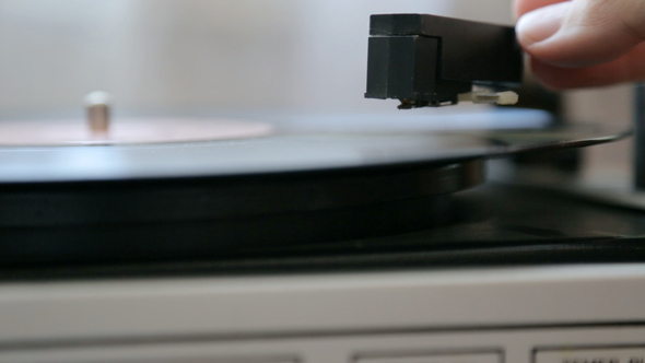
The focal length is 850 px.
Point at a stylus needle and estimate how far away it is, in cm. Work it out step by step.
Position in the image: (490, 97)
Opposite edges: (459, 96), (518, 98)
Apparent size = √((518 − 459)² + (98 − 96)²) = 59 px
True size ≈ 1.5 cm
Depth = focal length × true size / apparent size = 850 × 1.5 / 59 = 21.6 cm
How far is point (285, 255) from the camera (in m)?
0.19
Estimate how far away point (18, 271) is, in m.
0.18
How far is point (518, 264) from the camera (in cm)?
18.9
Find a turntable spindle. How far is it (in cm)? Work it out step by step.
Position in the image: (98, 112)
Opposite edges: (97, 91), (100, 135)
Apparent size = √((100 − 97)² + (135 − 91)²) = 44 px
True size ≈ 1.5 cm
Depth = focal length × true size / apparent size = 850 × 1.5 / 44 = 29.0 cm
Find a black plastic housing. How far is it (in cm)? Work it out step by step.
Position in the image: (438, 58)
Opposite edges: (368, 59), (522, 56)
Apparent size = √((522 − 368)² + (59 − 56)²) = 154 px
True size ≈ 3.6 cm
Depth = focal length × true size / apparent size = 850 × 3.6 / 154 = 19.9 cm
